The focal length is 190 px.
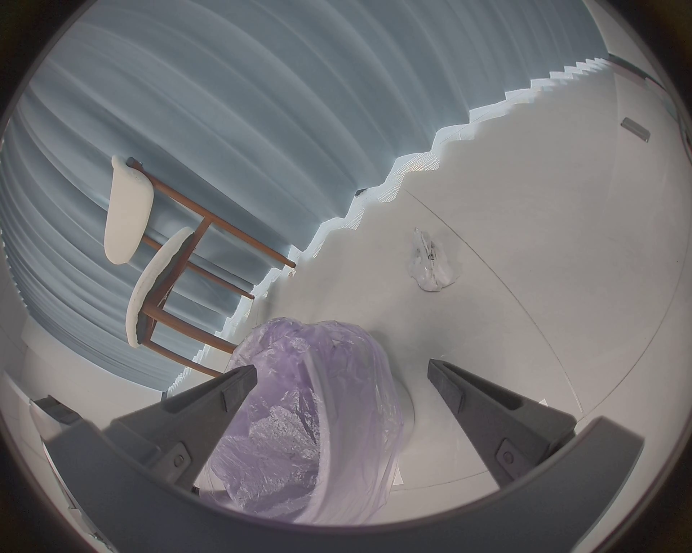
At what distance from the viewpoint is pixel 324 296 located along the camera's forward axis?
553mm

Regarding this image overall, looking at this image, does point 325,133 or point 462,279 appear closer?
point 462,279

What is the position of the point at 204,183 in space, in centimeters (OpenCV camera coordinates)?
(-49.6, -32.9, 52.0)

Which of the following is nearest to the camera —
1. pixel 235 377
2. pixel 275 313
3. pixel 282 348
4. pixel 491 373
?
pixel 235 377

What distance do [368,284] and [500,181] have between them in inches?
16.15

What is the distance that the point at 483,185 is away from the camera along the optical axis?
356 mm

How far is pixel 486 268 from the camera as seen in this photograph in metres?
0.292

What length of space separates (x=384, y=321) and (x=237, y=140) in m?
0.647

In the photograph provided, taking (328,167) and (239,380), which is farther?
(328,167)

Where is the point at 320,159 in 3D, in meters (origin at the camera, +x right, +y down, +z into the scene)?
(-0.081, -0.382, 0.547)

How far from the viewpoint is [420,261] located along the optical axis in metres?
0.341

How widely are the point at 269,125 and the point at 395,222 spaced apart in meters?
0.460

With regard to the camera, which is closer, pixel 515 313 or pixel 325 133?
pixel 515 313

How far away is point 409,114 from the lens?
42.5 centimetres

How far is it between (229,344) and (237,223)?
44.7 cm

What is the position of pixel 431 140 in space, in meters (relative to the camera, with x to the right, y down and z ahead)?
(0.285, -0.447, 0.496)

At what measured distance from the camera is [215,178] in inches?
18.44

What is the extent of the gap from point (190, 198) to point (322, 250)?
1.683ft

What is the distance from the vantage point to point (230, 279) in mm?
824

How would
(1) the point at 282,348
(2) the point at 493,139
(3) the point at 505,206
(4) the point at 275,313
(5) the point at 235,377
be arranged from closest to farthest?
1. (5) the point at 235,377
2. (1) the point at 282,348
3. (3) the point at 505,206
4. (2) the point at 493,139
5. (4) the point at 275,313

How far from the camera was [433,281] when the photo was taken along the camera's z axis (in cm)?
32.7

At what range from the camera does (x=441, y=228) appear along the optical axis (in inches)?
15.43

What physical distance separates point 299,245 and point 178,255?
42.4 cm
